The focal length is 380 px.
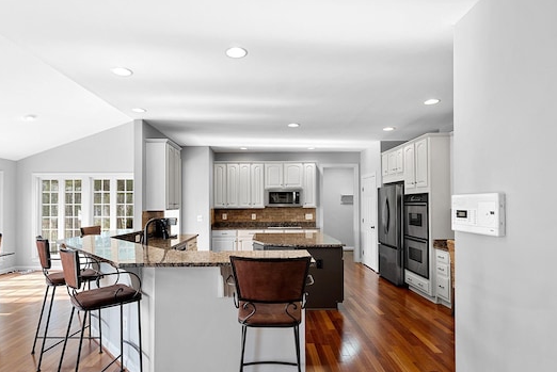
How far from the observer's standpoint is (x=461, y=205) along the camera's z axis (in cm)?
238

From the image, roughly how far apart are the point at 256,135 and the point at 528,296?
5.18 m

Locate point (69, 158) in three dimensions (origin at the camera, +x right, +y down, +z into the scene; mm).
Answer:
(-4107, -545, 7229)

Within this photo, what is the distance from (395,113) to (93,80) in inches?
143

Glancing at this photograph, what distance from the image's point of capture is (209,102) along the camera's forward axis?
4.34 meters

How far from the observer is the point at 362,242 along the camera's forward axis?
27.0ft

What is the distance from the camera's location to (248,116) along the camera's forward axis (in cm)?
509

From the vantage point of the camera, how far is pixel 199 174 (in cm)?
746

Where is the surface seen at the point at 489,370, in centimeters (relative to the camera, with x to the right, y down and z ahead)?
(116, 102, 210)

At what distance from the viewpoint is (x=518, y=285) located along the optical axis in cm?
189

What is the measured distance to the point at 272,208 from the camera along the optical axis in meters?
8.41

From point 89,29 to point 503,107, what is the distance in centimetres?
256

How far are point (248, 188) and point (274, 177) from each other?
2.04ft

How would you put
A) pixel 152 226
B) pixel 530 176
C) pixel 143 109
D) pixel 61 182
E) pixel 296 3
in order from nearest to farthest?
pixel 530 176 < pixel 296 3 < pixel 143 109 < pixel 152 226 < pixel 61 182

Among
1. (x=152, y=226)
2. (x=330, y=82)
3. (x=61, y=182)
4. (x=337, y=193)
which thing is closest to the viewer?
(x=330, y=82)

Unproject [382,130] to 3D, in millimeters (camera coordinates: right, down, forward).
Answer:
(1670, -893, 6140)

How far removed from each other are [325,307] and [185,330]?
2463 millimetres

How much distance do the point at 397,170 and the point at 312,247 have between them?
2481 millimetres

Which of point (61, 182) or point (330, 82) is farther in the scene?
point (61, 182)

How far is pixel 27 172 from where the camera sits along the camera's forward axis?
23.6ft

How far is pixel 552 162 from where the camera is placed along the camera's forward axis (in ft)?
5.54

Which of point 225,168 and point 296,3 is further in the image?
point 225,168

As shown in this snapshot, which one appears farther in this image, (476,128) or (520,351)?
(476,128)
